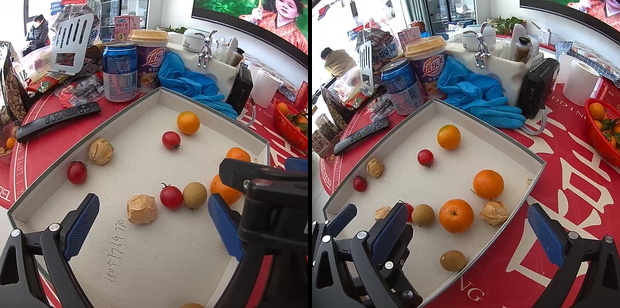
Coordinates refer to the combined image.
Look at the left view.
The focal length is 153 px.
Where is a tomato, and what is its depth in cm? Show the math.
Position in the image: (170, 197)
Endpoints: (159, 193), (183, 200)
Span in the image = sqrt((183 - 159)^2 + (200 - 193)^2) = 25 px
Real span: about 2.5 cm
Distance = focal length * real span / span in the image = 153 * 2.5 / 25 = 15.3 cm
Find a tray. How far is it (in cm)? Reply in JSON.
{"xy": [87, 148], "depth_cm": 16.9}
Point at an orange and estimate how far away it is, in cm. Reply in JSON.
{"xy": [224, 189], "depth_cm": 14.0}
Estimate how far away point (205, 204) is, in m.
0.16
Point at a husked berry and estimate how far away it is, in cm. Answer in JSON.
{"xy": [142, 209], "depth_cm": 12.6}
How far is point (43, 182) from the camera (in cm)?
12.7
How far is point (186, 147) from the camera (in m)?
0.21
